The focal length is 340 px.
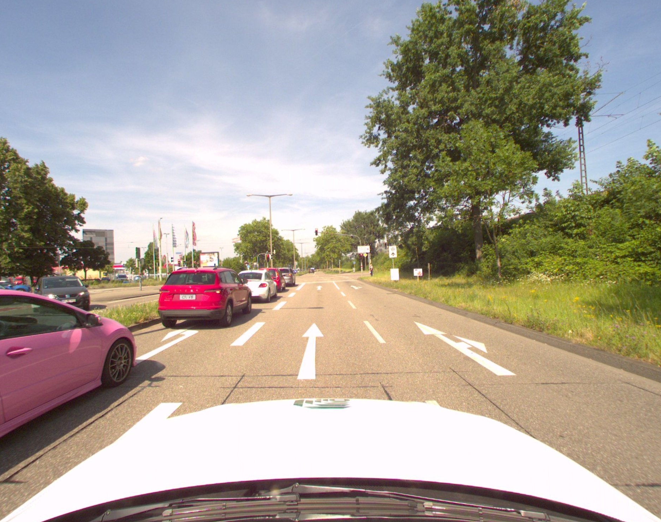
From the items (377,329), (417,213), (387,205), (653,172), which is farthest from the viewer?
(387,205)

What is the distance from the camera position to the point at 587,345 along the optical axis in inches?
230

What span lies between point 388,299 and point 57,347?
45.8ft

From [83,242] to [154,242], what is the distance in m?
12.4

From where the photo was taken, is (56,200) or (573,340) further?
(56,200)

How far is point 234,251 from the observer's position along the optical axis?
78.2 metres

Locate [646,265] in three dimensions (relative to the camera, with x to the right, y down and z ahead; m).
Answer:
(10.25, 0.14, 11.61)

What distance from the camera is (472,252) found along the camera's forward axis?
1199 inches

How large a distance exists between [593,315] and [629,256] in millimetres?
8847

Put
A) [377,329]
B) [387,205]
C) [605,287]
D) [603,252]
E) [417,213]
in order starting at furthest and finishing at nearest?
[387,205], [417,213], [603,252], [605,287], [377,329]

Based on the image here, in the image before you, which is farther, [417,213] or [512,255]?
[417,213]

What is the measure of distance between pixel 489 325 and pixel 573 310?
1.76 meters

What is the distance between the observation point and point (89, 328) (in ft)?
13.1

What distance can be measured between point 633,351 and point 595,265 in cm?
1052

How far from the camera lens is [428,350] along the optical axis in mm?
6249

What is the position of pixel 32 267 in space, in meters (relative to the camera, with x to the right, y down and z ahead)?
(-48.02, 1.04, 53.50)

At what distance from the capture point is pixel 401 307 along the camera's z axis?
42.2ft

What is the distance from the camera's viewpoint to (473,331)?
7.99 m

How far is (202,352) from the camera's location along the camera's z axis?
6247 mm

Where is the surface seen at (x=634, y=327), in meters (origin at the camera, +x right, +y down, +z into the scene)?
(5.00, 1.09, 5.86)

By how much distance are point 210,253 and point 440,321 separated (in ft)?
200

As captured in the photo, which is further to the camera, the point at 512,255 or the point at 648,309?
the point at 512,255

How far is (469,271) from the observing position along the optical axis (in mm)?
25927
